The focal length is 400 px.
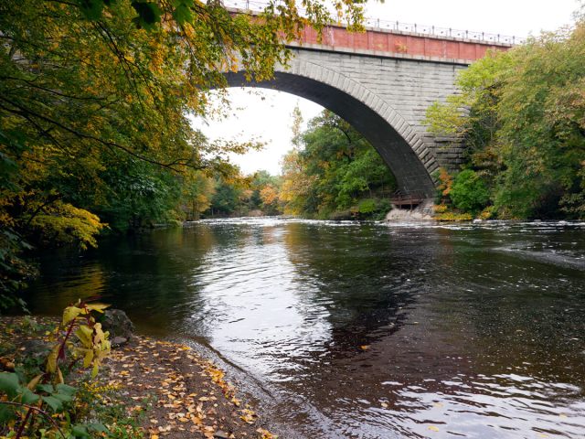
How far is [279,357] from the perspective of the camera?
14.5 ft

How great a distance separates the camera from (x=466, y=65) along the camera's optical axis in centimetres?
2683

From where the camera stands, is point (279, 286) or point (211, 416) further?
point (279, 286)

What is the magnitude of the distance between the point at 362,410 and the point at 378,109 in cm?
2386

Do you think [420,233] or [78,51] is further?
[420,233]

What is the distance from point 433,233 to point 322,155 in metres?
24.4

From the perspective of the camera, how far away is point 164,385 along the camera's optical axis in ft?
11.6

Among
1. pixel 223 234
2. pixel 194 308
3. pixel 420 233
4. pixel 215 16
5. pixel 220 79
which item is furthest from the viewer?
pixel 223 234

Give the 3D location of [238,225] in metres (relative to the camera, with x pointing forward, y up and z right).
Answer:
(36.22, -0.54, -4.91)

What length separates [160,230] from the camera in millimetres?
31281

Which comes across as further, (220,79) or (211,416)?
(220,79)

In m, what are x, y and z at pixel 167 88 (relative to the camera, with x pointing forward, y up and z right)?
(4.12, 1.35, -1.28)

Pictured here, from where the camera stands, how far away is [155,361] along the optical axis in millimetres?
4113

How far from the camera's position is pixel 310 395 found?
3539 mm

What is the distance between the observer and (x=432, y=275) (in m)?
8.54

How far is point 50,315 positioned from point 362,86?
22.2 meters

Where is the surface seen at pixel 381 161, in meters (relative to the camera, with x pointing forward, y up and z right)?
(35.81, 5.18, 7.95)

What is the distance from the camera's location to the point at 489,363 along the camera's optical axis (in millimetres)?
3980

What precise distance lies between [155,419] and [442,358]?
2843 millimetres

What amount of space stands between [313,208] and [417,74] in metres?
22.5

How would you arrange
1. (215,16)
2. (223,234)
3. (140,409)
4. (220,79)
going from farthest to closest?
1. (223,234)
2. (220,79)
3. (215,16)
4. (140,409)

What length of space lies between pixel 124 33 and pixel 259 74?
1486mm

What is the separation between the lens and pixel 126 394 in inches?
128
